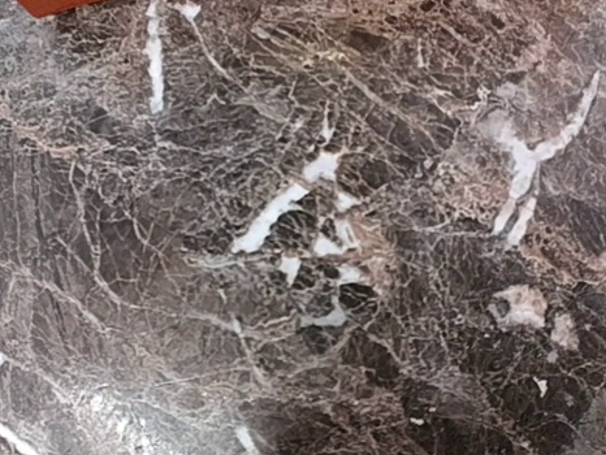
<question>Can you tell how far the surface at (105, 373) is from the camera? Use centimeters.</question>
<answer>approximately 11.9 centimeters</answer>
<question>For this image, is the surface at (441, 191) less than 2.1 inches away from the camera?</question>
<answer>nope</answer>
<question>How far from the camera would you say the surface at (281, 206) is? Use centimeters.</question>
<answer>approximately 12.3 centimeters</answer>
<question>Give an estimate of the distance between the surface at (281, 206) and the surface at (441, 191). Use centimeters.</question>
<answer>approximately 4.4 centimeters</answer>
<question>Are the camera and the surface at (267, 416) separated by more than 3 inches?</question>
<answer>yep</answer>
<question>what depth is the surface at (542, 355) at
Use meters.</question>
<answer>approximately 0.104 meters</answer>
